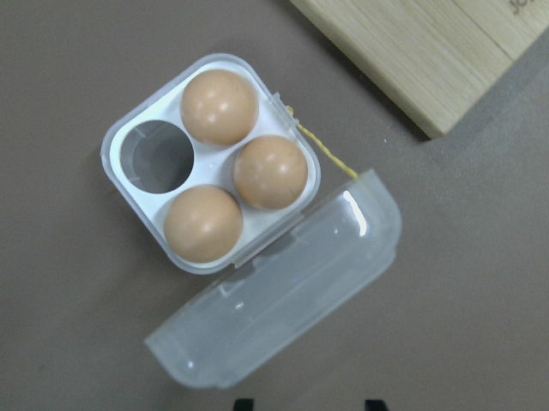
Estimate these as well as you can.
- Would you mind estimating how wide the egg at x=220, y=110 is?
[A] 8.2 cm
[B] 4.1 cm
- B
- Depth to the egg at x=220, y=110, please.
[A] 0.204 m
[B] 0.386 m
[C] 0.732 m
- A
